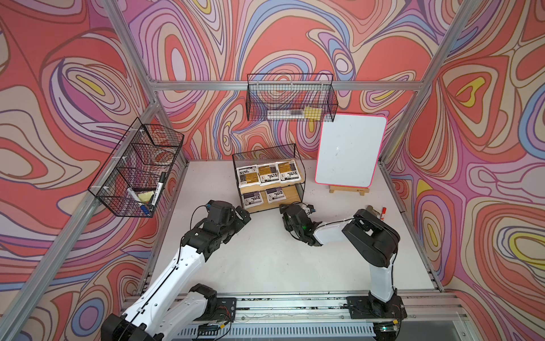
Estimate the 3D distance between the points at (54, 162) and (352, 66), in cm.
105.3
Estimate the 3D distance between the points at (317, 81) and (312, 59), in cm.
9.3
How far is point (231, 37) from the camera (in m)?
0.80
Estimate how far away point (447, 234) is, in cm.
81.3
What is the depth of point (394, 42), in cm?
80.9
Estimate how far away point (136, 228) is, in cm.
84.5
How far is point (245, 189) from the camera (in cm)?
89.1
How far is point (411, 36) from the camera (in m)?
0.79
